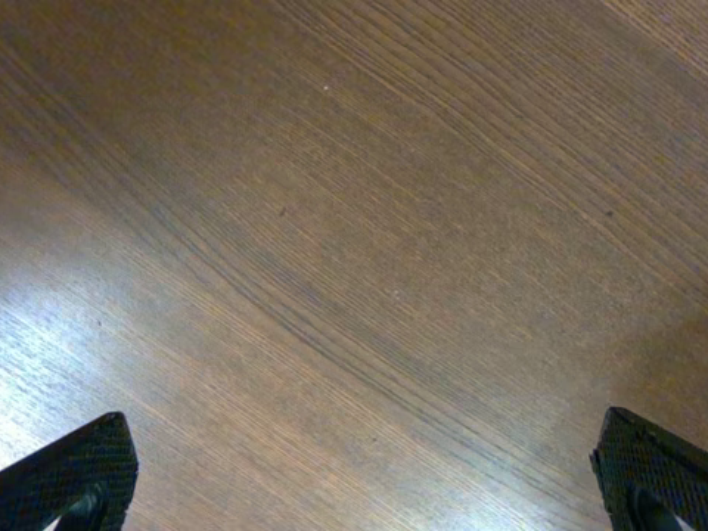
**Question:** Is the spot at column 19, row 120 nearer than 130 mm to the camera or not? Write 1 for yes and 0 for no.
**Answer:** 0

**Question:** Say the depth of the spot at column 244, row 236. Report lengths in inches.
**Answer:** 12.3 in

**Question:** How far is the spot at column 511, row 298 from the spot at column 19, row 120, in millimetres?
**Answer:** 338 mm

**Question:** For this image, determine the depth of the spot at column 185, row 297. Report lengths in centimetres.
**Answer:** 32.4 cm

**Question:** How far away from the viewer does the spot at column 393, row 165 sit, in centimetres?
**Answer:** 29.3 cm

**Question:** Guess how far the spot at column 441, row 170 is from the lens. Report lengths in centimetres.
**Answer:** 29.0 cm

